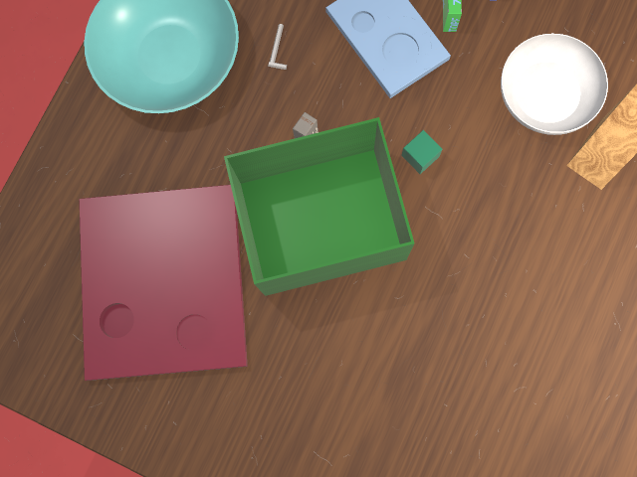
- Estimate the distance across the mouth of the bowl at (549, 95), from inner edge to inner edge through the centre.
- 11.4 cm
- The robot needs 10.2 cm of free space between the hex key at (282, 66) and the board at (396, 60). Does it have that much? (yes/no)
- no
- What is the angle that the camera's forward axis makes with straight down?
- 11 degrees
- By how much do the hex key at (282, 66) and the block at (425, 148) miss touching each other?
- 16.8 cm
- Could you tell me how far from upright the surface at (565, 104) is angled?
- 90 degrees
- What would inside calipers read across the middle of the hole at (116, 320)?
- 3.8 cm
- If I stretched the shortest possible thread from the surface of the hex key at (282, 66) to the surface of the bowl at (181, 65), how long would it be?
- 4.6 cm
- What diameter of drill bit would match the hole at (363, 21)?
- 2.7 cm
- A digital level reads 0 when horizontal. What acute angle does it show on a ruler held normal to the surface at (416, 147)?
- 90 degrees
